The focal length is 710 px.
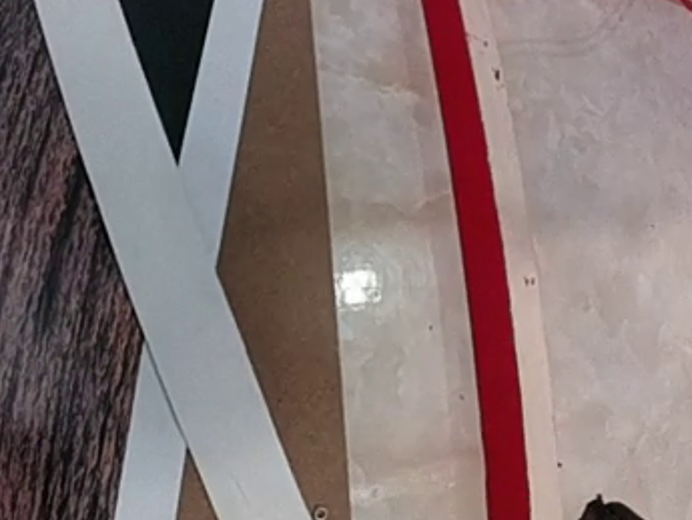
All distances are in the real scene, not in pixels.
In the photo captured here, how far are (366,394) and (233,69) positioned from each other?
0.107 m

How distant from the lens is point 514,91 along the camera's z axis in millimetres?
281

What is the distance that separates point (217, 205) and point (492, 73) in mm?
114

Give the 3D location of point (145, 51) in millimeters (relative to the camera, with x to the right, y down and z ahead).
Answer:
(-58, -61, 196)

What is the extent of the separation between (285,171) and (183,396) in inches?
2.92

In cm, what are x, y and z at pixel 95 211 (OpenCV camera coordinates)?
(-6.6, -1.2, 17.9)

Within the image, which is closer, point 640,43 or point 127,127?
point 127,127

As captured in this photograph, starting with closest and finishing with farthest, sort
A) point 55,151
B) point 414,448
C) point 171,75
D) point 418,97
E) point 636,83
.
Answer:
1. point 55,151
2. point 171,75
3. point 414,448
4. point 418,97
5. point 636,83

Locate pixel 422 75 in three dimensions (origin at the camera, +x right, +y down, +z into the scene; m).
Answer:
(0.029, -0.068, 0.256)

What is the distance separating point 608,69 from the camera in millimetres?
325

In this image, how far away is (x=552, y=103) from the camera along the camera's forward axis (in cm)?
29.3

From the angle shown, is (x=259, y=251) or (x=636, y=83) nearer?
(x=259, y=251)

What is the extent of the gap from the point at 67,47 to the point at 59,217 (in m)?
0.050

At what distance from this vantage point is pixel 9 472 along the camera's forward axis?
154mm

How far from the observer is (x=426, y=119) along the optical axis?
252mm

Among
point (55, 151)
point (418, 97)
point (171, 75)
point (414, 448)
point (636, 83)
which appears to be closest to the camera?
point (55, 151)

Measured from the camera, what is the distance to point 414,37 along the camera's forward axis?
0.259 meters

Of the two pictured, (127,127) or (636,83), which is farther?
(636,83)

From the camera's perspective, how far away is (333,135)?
229mm

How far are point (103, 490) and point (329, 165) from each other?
0.396 feet

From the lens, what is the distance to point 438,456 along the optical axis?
22.5cm

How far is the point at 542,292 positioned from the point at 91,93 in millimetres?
176

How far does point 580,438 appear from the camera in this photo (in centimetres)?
26.1
